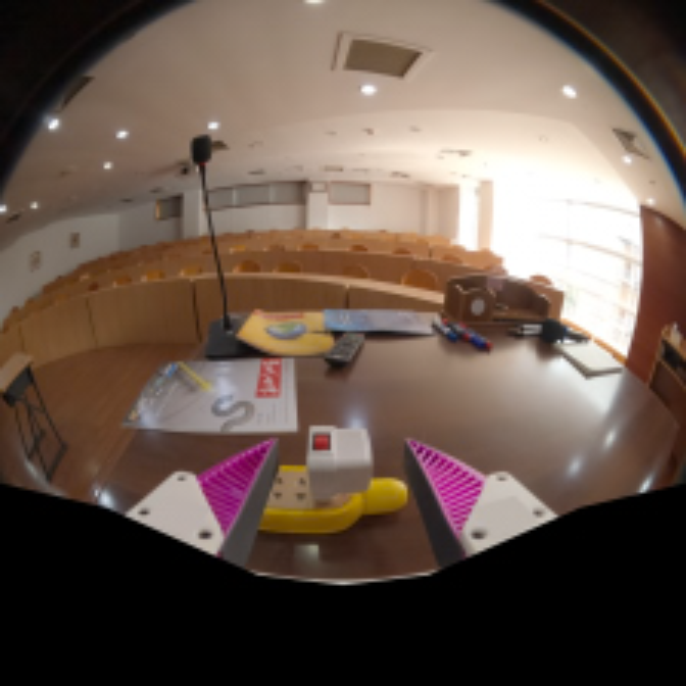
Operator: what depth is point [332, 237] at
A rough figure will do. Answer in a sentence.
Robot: In camera coordinates, point [332, 237] has a depth of 5.1 m.
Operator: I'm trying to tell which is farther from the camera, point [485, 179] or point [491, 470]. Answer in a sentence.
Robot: Of point [485, 179] and point [491, 470], the one farther from the camera is point [485, 179].
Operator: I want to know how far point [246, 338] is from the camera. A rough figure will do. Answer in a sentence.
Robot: In this image, the depth of point [246, 338] is roughly 0.5 m.
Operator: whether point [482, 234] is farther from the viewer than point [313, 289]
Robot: yes
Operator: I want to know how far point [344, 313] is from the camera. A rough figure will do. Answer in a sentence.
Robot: Point [344, 313] appears at a camera distance of 0.8 m.
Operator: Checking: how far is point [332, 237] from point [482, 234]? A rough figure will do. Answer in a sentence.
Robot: The 3D distance between point [332, 237] and point [482, 234] comes to 3.3 m.
